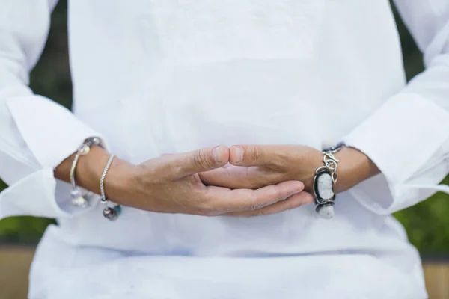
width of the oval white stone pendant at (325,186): 1.3 cm.
